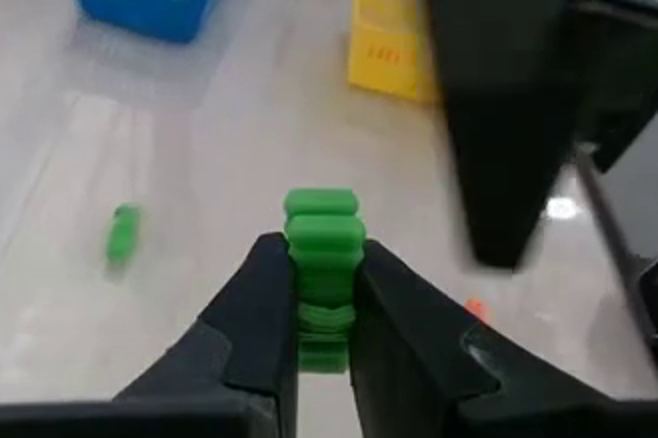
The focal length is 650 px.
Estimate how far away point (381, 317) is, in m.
0.084
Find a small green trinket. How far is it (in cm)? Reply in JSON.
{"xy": [321, 275], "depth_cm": 10.1}
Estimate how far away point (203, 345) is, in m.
0.071
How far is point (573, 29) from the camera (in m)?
0.111
